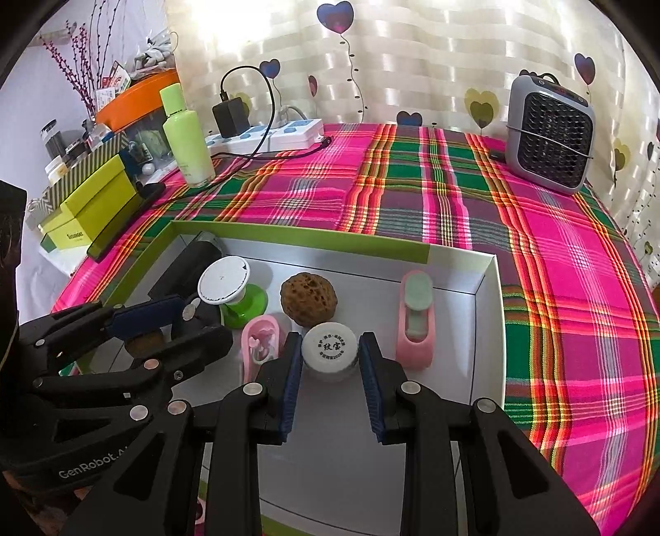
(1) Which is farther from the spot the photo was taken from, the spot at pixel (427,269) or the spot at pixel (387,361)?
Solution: The spot at pixel (427,269).
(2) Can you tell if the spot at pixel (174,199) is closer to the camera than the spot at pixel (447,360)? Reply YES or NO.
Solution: NO.
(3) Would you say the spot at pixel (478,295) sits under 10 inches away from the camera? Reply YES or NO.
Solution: YES.
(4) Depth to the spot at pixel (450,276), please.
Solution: 5.3 inches.
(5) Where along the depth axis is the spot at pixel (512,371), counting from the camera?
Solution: 4.1 inches.
